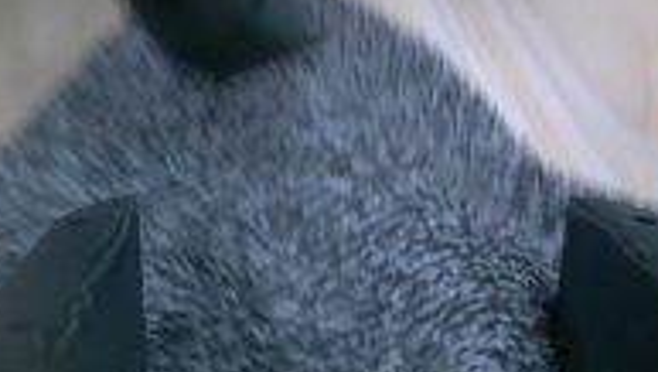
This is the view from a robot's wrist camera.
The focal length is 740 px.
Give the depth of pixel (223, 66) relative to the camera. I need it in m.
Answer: 0.093
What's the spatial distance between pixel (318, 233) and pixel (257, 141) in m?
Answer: 0.022
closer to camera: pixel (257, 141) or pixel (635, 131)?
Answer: pixel (257, 141)
